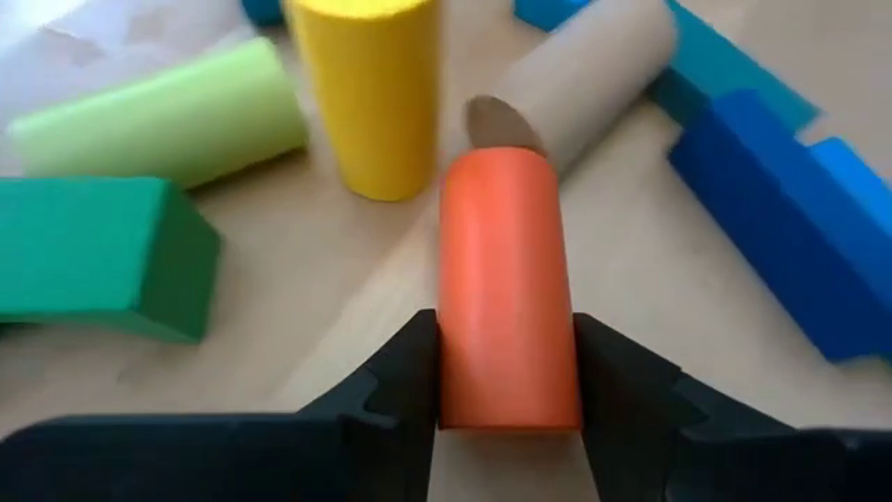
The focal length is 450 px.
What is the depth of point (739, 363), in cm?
11.5
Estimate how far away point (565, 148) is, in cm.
11.7
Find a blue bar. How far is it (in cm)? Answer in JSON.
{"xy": [781, 209], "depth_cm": 11.1}
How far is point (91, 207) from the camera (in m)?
0.090
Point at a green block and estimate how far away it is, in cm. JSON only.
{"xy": [96, 258], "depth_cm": 8.6}
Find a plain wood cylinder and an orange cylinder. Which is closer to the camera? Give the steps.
Plain wood cylinder: pixel (586, 96), depth ~ 11.7 cm
Orange cylinder: pixel (505, 292), depth ~ 8.9 cm
Comparison: 8.9 < 11.7
Answer: orange cylinder
